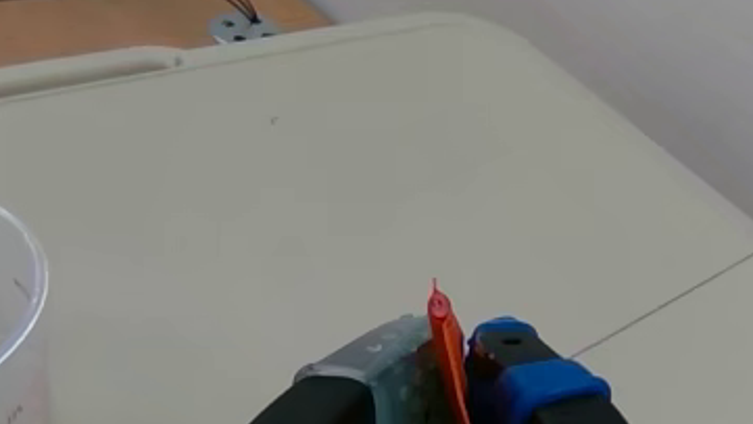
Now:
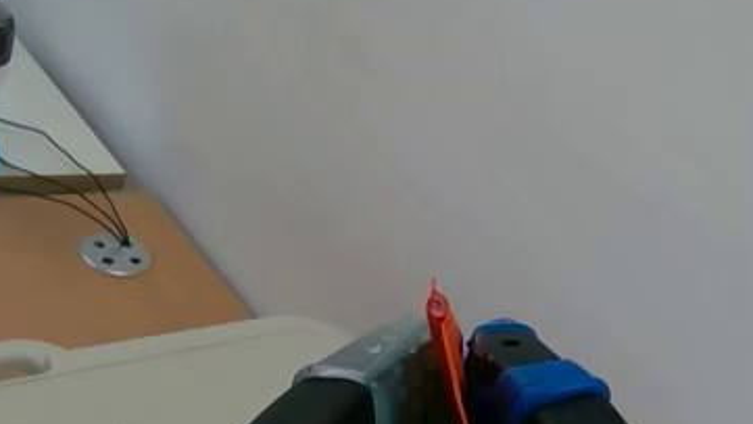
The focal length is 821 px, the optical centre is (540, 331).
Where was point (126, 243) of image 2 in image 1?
[255, 20]
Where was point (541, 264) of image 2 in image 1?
out of view
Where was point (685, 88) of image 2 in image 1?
out of view
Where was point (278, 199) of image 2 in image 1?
out of view
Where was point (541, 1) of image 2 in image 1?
out of view
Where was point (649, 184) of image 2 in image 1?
out of view
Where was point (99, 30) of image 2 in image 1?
out of view
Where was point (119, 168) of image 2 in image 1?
out of view
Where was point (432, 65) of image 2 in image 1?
out of view
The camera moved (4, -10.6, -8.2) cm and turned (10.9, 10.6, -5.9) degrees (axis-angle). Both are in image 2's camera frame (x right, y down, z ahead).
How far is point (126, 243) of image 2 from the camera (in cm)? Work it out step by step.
Match in image 1: (255, 20)
Lens distortion: small
Without the rotation = (255, 20) rotated by (-10.9, -10.6, 5.9) degrees = (121, 136)
Disparity in y = 136 − 243 = -107 px
Pixels from centre = 136 − 331 = -195 px
Depth = (focal length × move down − pixels from centre × move ahead) / disparity = (821 × (-10.6) − (-195) × (-8.2)) / (-107) = (-8702.6 − 1599) / (-107) = -10301.6 / (-107) = 96.3 cm
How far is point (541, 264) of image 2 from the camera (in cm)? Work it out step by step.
Match in image 1: out of view, so can't triangulate
Depth ≈ 69.0 cm
